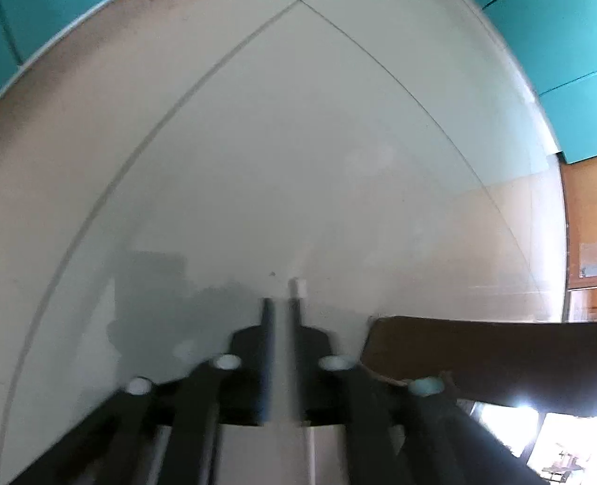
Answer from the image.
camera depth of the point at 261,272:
7.4 in
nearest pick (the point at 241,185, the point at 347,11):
the point at 241,185
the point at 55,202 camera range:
4.9 in
